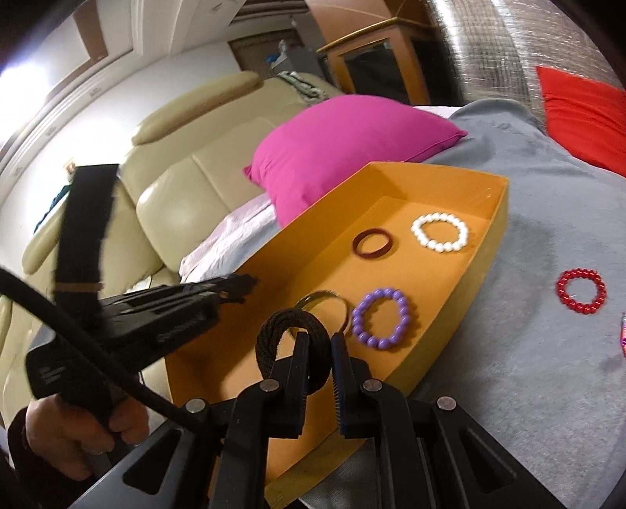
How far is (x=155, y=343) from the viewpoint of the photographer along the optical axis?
0.282ft

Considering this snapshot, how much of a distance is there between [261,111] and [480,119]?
2.191ft

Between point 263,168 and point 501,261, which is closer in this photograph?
point 501,261

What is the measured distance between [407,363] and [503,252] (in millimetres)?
184

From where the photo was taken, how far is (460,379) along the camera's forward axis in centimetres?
13.9

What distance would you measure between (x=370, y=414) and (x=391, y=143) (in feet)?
1.254

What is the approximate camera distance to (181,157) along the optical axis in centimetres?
58.0

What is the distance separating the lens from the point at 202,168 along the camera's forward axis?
1.808 ft

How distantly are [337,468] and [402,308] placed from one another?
139 millimetres

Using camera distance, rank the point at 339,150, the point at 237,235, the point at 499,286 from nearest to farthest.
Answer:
the point at 499,286
the point at 339,150
the point at 237,235

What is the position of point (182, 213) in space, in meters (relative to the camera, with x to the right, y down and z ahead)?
(-0.352, -0.160, 0.544)

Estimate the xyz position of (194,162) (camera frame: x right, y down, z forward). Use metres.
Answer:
(-0.340, -0.313, 0.551)

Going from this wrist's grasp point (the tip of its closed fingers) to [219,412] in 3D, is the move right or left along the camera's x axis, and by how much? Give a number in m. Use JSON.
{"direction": "left", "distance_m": 0.034}

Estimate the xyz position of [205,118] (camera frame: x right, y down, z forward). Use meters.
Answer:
(-0.366, -0.519, 0.608)

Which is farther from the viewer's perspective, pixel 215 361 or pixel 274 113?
pixel 274 113

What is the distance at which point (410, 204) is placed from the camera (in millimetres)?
303

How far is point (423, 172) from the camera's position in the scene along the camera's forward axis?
0.259 m

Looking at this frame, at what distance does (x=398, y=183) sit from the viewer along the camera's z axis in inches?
11.91

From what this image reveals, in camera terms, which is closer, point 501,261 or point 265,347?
point 265,347

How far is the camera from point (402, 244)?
254 millimetres

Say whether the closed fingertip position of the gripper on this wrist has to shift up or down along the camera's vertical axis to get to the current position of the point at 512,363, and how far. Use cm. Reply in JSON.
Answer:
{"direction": "down", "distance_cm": 2.8}

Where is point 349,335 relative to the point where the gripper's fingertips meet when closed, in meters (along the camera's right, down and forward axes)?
(0.028, 0.016, 0.074)

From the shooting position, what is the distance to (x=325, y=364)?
114 millimetres

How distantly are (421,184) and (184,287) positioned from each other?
29.0 cm

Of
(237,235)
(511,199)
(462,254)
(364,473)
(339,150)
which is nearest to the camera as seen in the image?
(364,473)

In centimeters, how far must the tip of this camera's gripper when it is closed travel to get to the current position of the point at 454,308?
9.2

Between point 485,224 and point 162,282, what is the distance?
0.731 m
